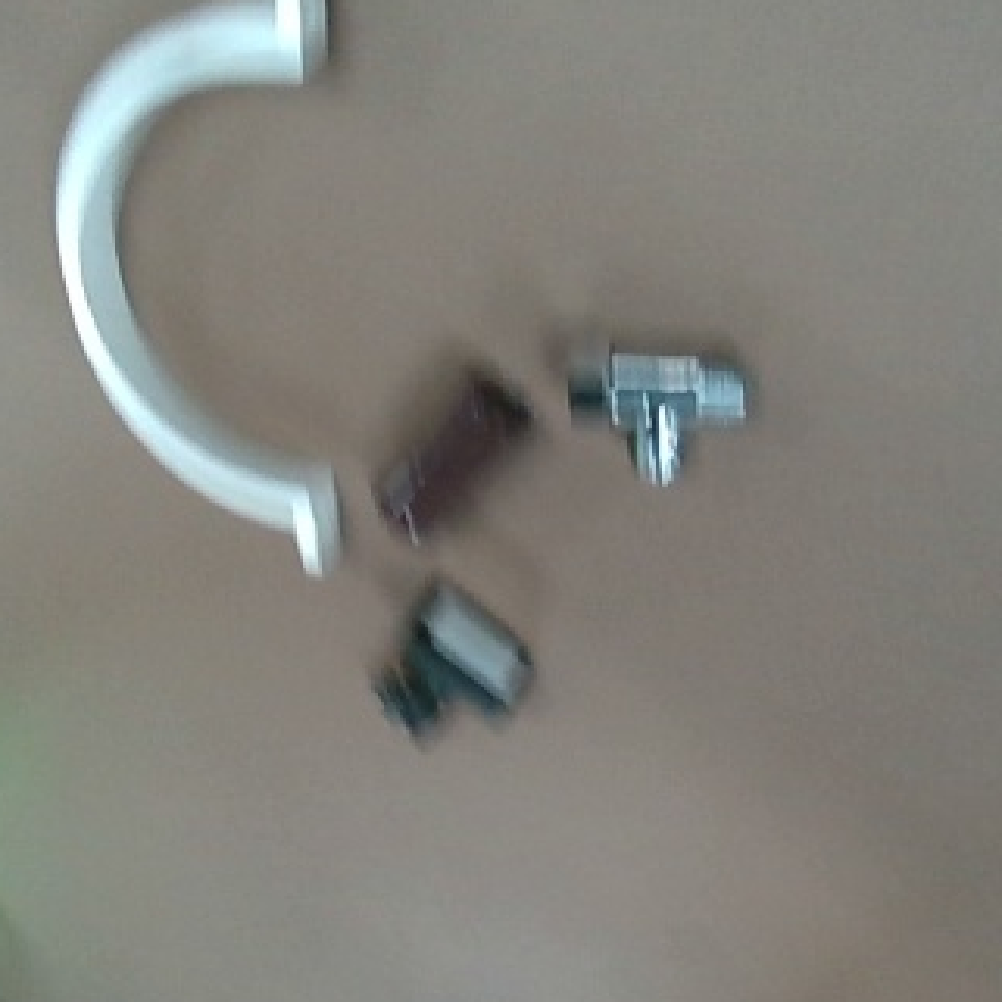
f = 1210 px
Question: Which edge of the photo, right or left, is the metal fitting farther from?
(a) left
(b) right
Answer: a

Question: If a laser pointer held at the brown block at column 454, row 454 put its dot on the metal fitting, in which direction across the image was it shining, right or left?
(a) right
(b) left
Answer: a

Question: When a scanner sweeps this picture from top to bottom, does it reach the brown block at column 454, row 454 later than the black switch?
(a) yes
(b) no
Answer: b

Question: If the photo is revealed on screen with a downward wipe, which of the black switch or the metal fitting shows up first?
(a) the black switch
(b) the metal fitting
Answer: b

